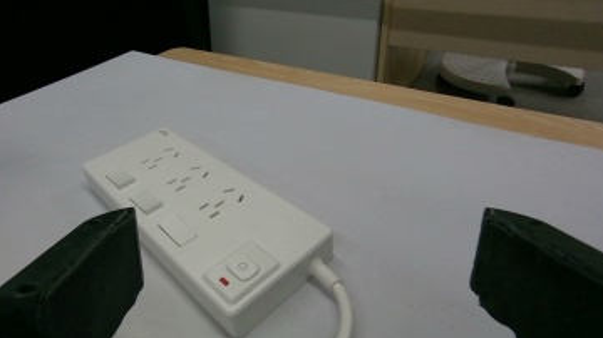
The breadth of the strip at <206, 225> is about 87 millimetres.
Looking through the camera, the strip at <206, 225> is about 241 millimetres away.
